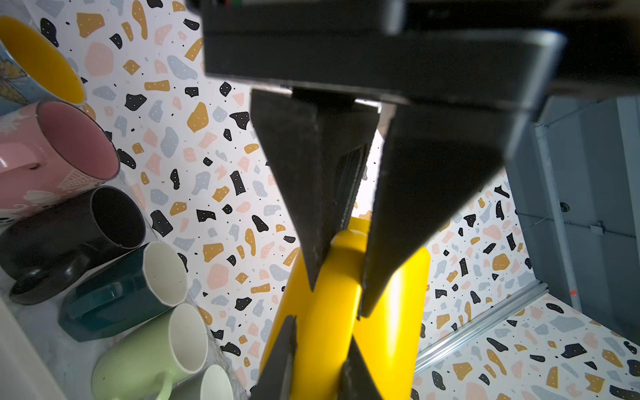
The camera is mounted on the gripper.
Comparing the point at <123, 104> with the point at <485, 245>, the object at greater depth is the point at <485, 245>.
Comparing the point at <197, 265> with the point at <455, 344>, the object at greater depth is the point at <455, 344>.
Comparing the point at <98, 239> with the point at <269, 364>, the object at greater depth is the point at <98, 239>.
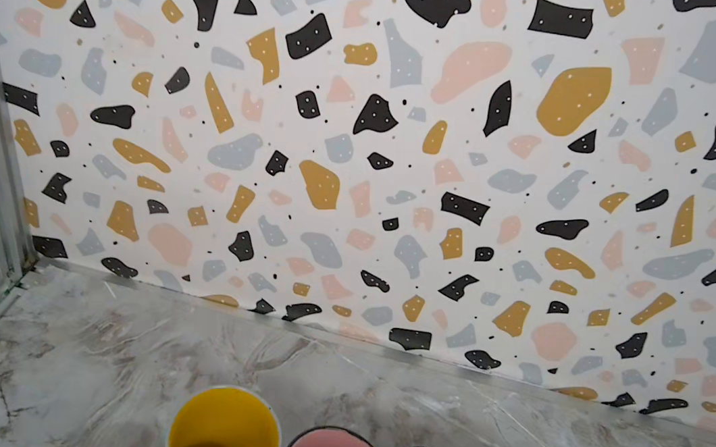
Comparing the point at <230, 425> with the point at <43, 383>, the object at greater depth is the point at <43, 383>.
Comparing the point at <356, 231> with the point at <502, 344>, the object at greater depth is the point at <502, 344>.
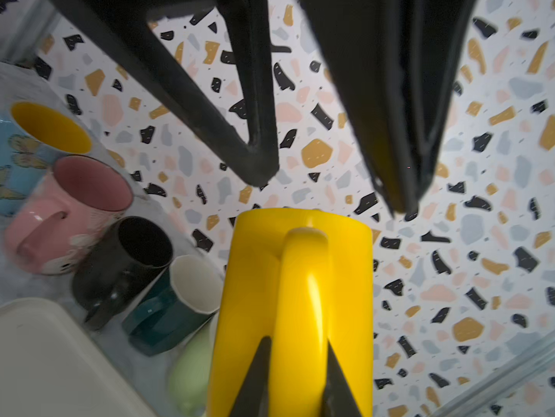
Comparing the point at <459, 251> with the point at <106, 221>, the object at greater depth is the point at <459, 251>.
Comparing the point at <477, 325> with the point at <508, 67>, the object at greater depth is the point at <477, 325>.
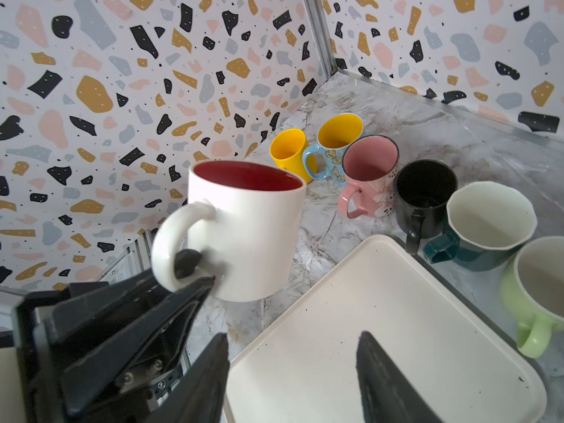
Comparing the point at <511, 167> with the point at <304, 47>, the object at greater depth is the point at <304, 47>.
Comparing the point at <162, 43> with the point at <510, 97>, the object at greater depth is the point at <162, 43>.
